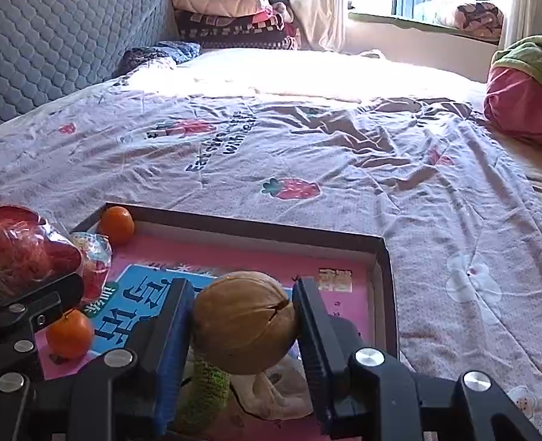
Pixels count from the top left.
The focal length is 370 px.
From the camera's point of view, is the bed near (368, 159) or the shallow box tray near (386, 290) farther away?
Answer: the bed
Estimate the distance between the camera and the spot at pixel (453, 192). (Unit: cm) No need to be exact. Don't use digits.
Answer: forty-seven centimetres
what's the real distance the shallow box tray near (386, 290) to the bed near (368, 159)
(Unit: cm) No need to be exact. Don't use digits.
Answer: thirty-two centimetres
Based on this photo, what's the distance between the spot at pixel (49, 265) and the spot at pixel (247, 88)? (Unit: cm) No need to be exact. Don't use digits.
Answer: eighty centimetres
